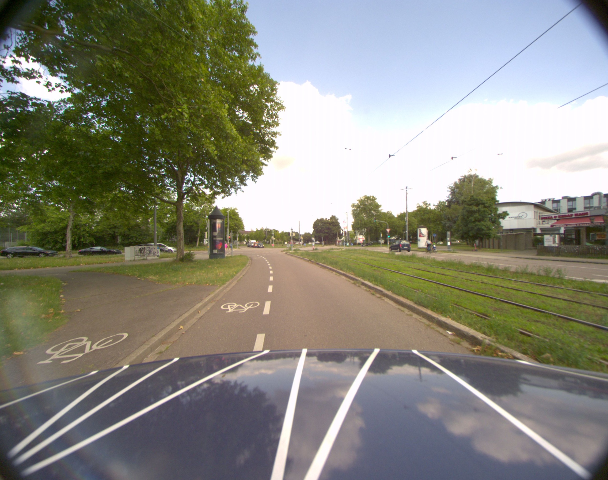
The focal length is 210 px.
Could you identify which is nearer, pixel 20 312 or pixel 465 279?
pixel 20 312

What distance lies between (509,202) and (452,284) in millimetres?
55127

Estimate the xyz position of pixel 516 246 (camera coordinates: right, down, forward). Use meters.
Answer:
(29.39, 0.56, 29.68)

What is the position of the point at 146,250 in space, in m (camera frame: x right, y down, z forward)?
(-16.54, 0.80, 22.27)

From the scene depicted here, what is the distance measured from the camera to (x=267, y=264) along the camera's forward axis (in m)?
15.7

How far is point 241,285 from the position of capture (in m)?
8.29

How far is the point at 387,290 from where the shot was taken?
6.02 m

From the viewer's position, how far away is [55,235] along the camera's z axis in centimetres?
3879

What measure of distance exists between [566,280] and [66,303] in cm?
1741

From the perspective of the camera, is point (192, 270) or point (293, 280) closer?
point (293, 280)

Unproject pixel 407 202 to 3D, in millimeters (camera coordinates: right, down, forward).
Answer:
(17550, -6774, 36635)

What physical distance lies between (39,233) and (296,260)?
5091 centimetres

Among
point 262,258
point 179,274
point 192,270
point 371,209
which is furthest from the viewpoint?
point 371,209

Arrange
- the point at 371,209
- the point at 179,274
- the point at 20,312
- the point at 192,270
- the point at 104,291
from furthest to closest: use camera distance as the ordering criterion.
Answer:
1. the point at 371,209
2. the point at 192,270
3. the point at 179,274
4. the point at 104,291
5. the point at 20,312

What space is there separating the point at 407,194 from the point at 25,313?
40.9 metres

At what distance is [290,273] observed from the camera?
36.8 feet

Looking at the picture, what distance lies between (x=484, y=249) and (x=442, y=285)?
34.4 metres

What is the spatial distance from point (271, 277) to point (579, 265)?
2039 cm

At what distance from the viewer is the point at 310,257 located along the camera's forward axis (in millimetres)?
19367

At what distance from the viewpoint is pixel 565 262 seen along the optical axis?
1620 cm

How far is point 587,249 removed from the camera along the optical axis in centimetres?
1699

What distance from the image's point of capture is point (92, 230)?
4238 cm

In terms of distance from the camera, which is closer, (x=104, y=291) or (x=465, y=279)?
(x=104, y=291)
